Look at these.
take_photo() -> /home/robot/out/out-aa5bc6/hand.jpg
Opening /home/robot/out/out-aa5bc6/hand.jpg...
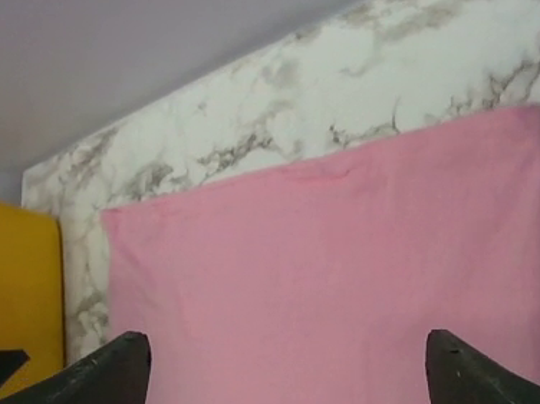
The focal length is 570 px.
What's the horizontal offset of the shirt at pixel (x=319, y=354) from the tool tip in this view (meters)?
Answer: Roughly 0.014 m to the right for the shirt at pixel (x=319, y=354).
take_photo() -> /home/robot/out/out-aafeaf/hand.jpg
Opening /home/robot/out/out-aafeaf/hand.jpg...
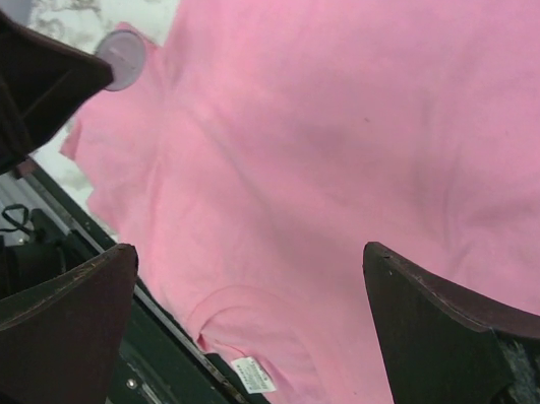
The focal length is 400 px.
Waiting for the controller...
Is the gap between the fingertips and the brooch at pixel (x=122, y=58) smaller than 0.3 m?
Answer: Yes.
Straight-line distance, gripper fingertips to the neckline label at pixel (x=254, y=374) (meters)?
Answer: My estimate: 0.205 m.
